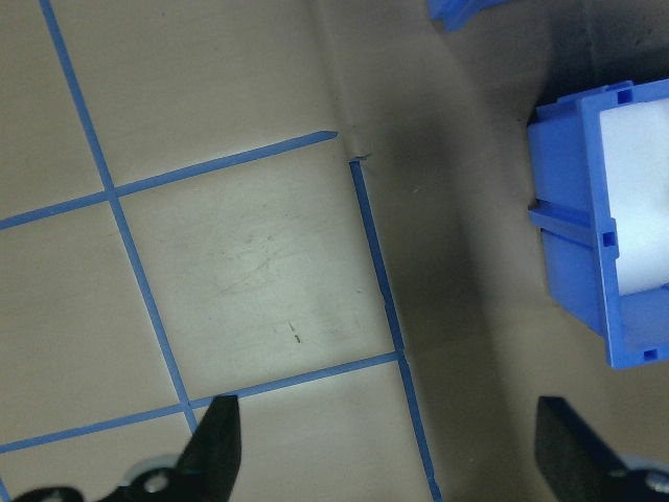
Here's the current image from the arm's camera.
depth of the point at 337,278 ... 0.492 m
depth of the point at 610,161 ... 0.435 m
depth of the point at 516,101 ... 0.456 m
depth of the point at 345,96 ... 0.458 m
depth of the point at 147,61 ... 0.455 m
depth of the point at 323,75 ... 0.455 m
